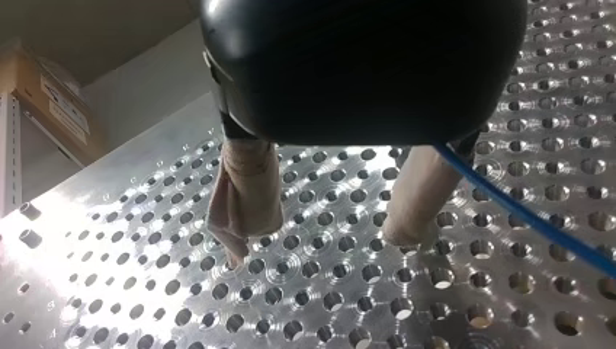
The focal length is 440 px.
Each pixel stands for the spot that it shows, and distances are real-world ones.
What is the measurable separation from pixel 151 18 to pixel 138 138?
209.9 cm

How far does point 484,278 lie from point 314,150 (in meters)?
0.118

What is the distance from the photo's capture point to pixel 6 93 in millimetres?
1184

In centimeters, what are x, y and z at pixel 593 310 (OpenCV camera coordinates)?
(9.4, 4.1, 14.8)

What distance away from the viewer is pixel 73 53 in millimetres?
2022

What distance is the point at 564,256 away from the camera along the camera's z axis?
0.163m

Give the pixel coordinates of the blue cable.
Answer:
[523, 214]

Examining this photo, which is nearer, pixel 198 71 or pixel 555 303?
pixel 555 303

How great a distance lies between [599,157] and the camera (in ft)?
0.610

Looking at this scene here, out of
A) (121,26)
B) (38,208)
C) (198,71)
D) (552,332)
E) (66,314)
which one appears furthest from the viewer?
(121,26)

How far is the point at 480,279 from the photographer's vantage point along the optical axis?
0.168 m

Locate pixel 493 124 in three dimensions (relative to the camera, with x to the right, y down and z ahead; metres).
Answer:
(0.089, -0.031, 0.218)

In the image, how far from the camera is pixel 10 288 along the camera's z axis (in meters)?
0.257

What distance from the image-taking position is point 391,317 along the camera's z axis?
17.0cm

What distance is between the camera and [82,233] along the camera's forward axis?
270mm

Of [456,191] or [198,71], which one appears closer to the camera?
[456,191]

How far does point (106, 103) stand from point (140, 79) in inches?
7.15

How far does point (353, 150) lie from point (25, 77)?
1435 mm
